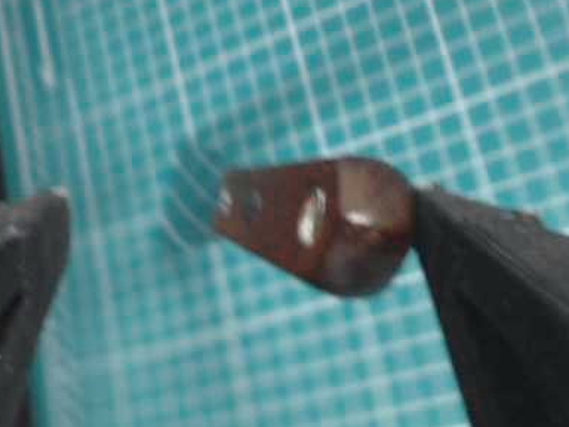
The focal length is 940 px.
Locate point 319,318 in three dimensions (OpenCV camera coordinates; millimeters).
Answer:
(12, 37, 341)

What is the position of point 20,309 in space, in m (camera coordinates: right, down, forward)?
(-0.038, 0.014, 0.135)

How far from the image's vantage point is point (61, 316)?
391 mm

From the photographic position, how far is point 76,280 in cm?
39.4

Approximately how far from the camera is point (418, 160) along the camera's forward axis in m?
0.33

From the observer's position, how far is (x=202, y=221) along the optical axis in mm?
365

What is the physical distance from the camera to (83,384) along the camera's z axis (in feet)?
1.26

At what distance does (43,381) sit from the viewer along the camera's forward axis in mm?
380

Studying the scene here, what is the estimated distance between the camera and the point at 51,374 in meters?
0.38

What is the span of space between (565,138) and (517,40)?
38 mm

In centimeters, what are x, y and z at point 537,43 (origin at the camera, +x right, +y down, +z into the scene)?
(8.5, -5.7, 31.8)

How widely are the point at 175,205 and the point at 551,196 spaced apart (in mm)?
145

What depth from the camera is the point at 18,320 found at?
136mm

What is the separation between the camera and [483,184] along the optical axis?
0.32 meters
